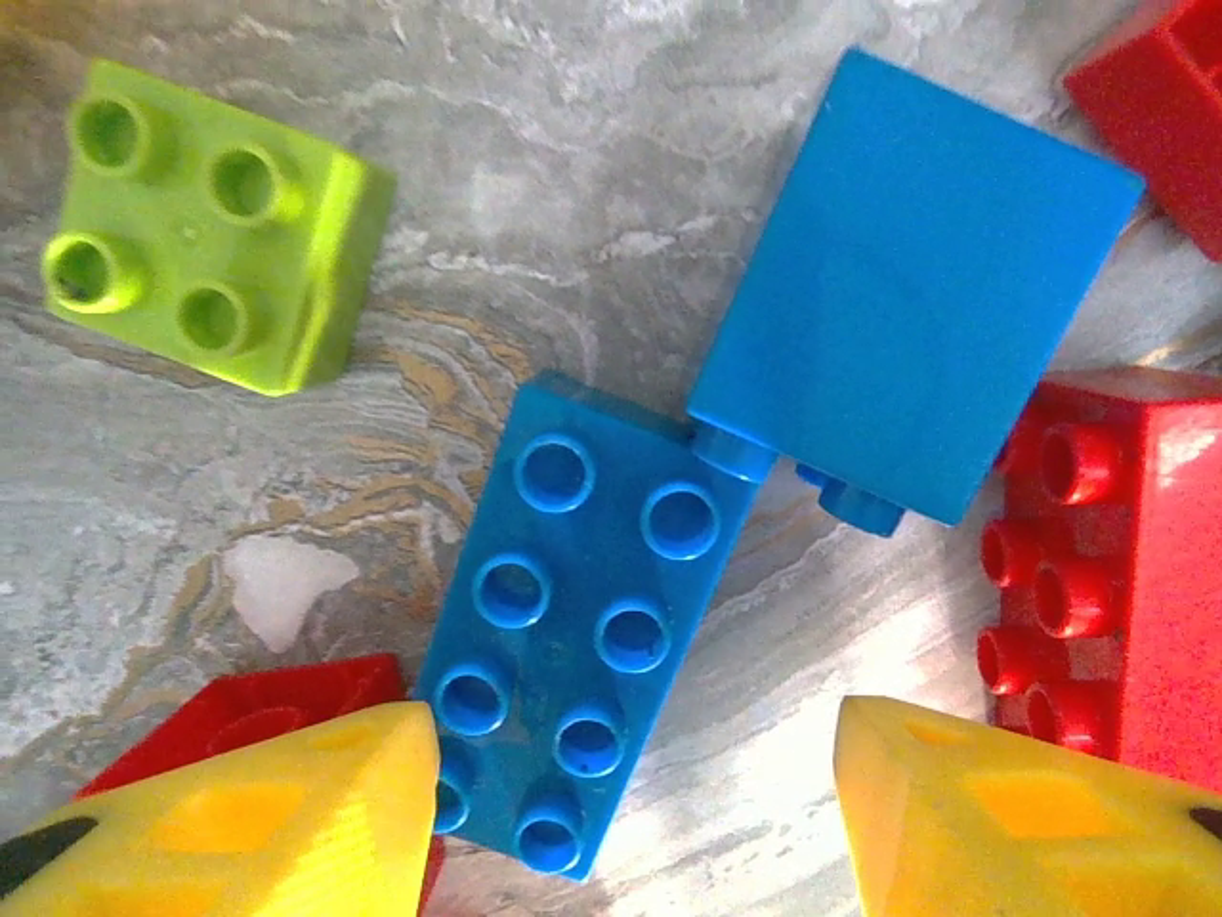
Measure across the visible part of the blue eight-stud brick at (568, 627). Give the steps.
Physical size ≈ 3.1 cm
Opposite edges: (451, 581), (678, 671)
Size in the image = √((678 − 451)² + (671 − 581)²) = 244 px
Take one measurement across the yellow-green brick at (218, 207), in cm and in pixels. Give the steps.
Physical size ≈ 3.2 cm
Opposite edges: (163, 356), (254, 113)
Size in the image = √((254 − 163)² + (356 − 113)²) = 259 px
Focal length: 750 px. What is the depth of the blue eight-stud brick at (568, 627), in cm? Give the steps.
Depth = focal length × physical size / size in the image = 750 × 3.1 / 244 = 9.5 cm
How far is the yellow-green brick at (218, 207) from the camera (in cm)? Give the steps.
Depth = focal length × physical size / size in the image = 750 × 3.2 / 259 = 9.3 cm
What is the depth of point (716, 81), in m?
0.100
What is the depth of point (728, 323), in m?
0.076
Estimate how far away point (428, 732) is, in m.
0.091
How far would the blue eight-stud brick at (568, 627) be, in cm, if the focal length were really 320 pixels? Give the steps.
Depth = focal length × physical size / size in the image = 320 × 3.1 / 244 = 4.1 cm
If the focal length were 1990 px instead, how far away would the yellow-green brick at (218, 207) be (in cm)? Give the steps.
Depth = focal length × physical size / size in the image = 1990 × 3.2 / 259 = 24.6 cm
